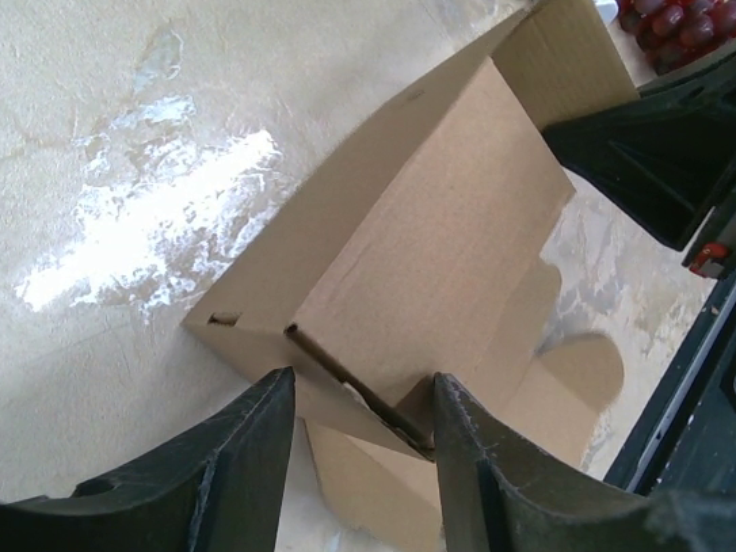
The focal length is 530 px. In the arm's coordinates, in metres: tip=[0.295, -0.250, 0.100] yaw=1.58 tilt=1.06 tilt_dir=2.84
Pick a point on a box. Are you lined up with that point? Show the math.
Box: at (377, 284)
Where the gripper would land if it went straight down: (361, 381)
Error right in the image: about -0.002 m
Error up in the image: about 0.026 m
Image right, in the arm's axes = (cos(yaw), sin(yaw)) = (cos(1.58), sin(1.58)) = (-0.009, 1.000)
Image up, in the arm's axes = (-sin(yaw), cos(yaw)) = (-1.000, -0.009)
Move = error right * image right + error up * image up = -0.002 * (-0.009, 1.000) + 0.026 * (-1.000, -0.009) = (-0.026, -0.002) m
Target = tip + move = (0.295, -0.250) + (-0.026, -0.002) = (0.269, -0.252) m
Distance to move = sqrt((-0.026)^2 + (-0.002)^2) = 0.026 m
Lined up (within 0.02 m)? 0.026 >= 0.02, so no
